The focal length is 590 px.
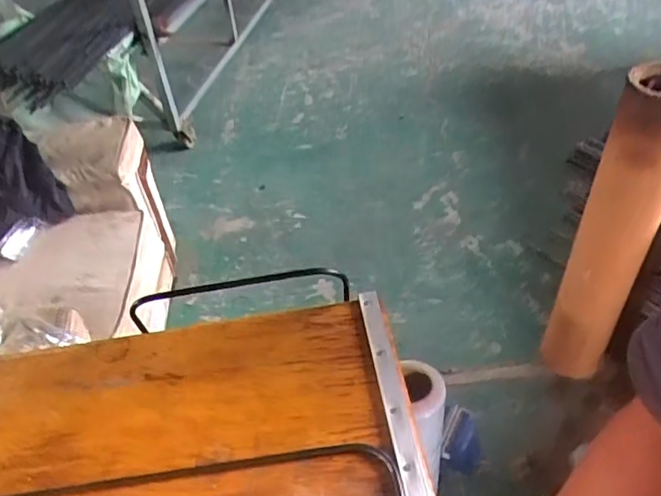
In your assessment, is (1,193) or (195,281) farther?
(195,281)

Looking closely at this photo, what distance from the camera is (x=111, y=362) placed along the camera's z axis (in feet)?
2.841

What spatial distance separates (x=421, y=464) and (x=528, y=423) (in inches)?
37.21

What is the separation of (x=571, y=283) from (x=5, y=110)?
6.081 feet

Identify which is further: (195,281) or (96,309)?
(195,281)

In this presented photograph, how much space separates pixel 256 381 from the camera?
0.829m

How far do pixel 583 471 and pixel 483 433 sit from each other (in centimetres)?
116.0

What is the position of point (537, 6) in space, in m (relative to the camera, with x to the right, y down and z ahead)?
(0.783, -0.916, 2.301)

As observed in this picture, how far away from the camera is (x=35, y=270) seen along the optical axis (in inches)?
62.73

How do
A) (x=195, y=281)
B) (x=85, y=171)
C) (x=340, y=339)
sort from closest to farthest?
(x=340, y=339) < (x=85, y=171) < (x=195, y=281)

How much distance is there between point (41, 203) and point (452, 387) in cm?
131.3

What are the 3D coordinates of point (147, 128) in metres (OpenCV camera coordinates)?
(-0.823, -0.537, 2.587)

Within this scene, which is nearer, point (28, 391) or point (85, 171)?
point (28, 391)

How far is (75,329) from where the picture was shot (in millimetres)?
1281

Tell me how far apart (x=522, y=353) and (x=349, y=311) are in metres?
1.024

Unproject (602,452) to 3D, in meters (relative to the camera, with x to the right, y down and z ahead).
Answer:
(0.208, 0.158, 0.468)

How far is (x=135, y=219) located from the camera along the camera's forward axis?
5.911ft

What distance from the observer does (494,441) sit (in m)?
1.563

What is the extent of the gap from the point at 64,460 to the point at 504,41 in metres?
2.177

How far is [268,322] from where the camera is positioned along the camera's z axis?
2.910 feet

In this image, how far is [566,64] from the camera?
2377mm

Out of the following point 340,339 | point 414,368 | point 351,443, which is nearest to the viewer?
point 351,443

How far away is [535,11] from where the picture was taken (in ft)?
7.558
